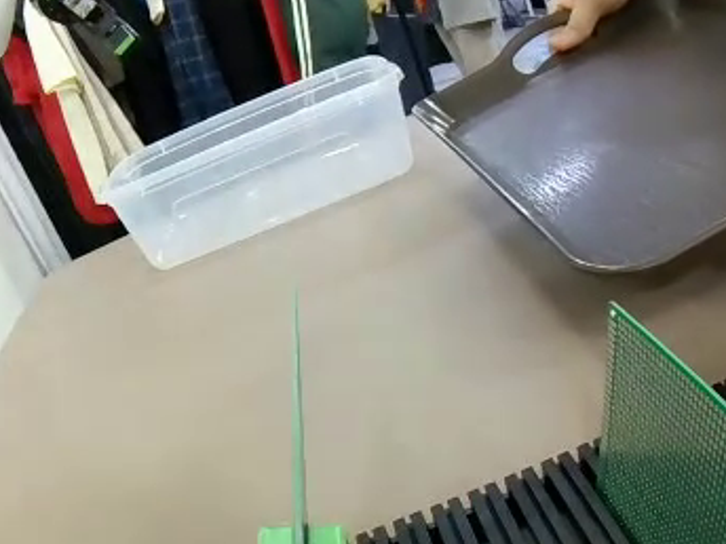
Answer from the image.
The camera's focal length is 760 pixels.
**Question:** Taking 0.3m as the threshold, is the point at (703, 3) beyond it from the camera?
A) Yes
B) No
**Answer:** A) Yes

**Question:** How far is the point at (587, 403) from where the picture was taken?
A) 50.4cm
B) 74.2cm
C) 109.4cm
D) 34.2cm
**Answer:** D) 34.2cm

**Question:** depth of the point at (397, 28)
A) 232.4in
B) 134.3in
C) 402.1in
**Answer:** B) 134.3in

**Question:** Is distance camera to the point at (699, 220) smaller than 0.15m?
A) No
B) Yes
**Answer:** A) No

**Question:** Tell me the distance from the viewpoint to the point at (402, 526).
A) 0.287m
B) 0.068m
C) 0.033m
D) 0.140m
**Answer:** A) 0.287m

